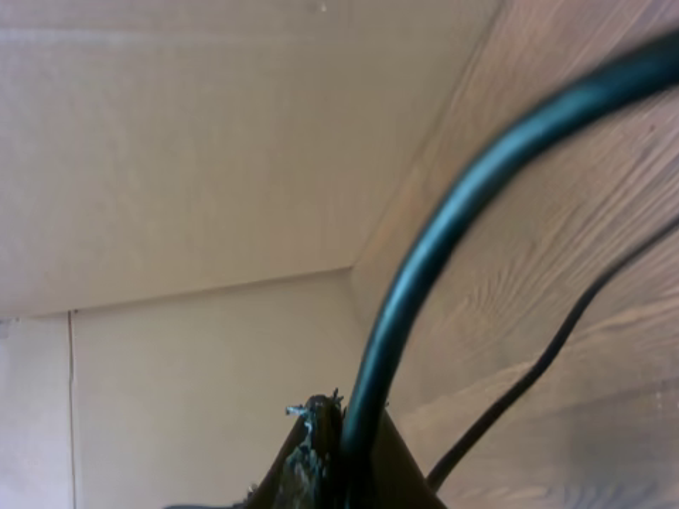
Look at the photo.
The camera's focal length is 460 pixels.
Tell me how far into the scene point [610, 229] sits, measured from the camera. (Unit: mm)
454
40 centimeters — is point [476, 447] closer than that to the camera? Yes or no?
no
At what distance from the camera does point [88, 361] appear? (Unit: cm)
104.7
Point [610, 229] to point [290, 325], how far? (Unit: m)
0.814
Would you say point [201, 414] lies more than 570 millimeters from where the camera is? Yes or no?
yes
